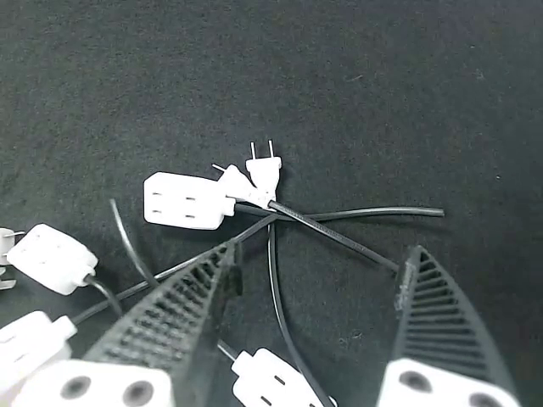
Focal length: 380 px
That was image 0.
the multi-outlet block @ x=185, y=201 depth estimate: 0.24 m.
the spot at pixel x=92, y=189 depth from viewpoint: 0.27 m.
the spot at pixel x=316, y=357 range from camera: 0.22 m.
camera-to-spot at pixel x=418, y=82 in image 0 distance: 0.28 m.
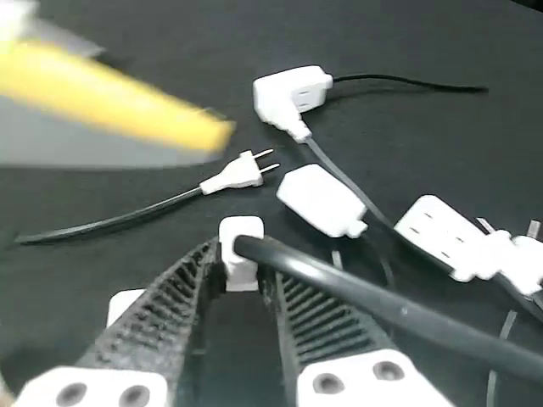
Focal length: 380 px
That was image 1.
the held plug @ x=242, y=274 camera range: 0.13 m.
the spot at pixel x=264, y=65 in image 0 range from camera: 0.30 m.
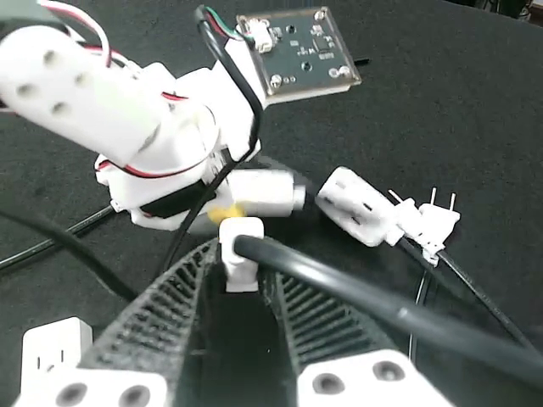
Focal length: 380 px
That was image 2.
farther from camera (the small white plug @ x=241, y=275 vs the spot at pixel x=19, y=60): The small white plug @ x=241, y=275.
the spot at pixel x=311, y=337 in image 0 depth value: 0.22 m.
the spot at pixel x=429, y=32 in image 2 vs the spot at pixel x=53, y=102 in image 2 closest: The spot at pixel x=53, y=102 in image 2.
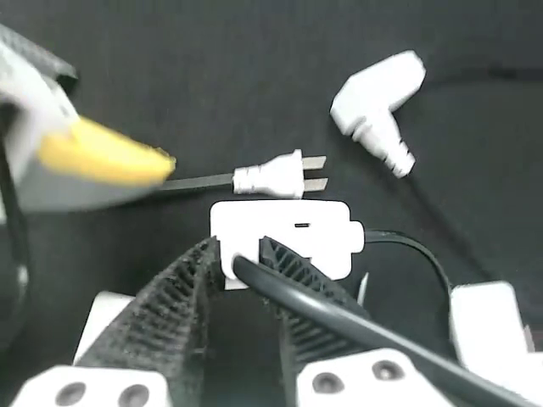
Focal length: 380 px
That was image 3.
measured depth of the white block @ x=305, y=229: 0.14 m.
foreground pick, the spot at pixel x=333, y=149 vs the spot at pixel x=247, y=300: The spot at pixel x=247, y=300.
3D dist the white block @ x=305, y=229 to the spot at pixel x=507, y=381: 0.15 m.
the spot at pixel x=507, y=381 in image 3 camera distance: 0.19 m.
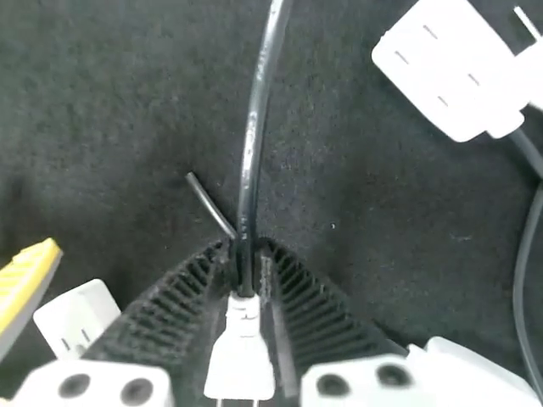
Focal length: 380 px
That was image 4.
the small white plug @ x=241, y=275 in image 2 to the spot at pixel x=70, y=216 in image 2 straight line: 0.18 m.
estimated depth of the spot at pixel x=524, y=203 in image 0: 0.24 m.
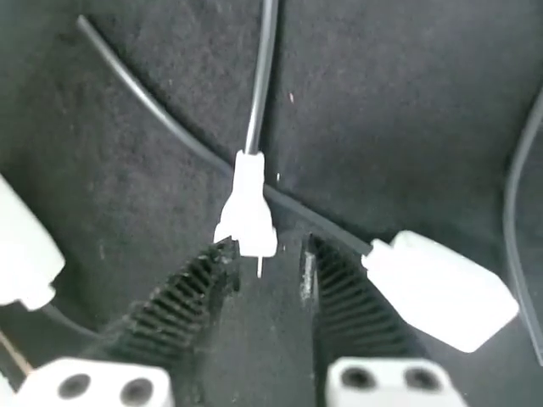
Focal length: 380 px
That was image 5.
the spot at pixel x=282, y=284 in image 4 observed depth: 0.11 m.
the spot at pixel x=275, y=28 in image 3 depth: 0.25 m.
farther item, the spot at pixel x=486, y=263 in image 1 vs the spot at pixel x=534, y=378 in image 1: The spot at pixel x=486, y=263 in image 1.
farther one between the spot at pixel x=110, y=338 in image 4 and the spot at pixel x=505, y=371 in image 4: The spot at pixel x=505, y=371 in image 4.
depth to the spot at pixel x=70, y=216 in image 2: 0.26 m.
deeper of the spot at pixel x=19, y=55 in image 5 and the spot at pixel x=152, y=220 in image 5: The spot at pixel x=152, y=220 in image 5.
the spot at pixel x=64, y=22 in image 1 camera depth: 0.38 m.
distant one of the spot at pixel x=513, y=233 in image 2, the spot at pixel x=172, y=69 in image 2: The spot at pixel x=172, y=69 in image 2.
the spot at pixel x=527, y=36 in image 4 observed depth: 0.15 m.
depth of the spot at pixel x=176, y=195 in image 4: 0.18 m.
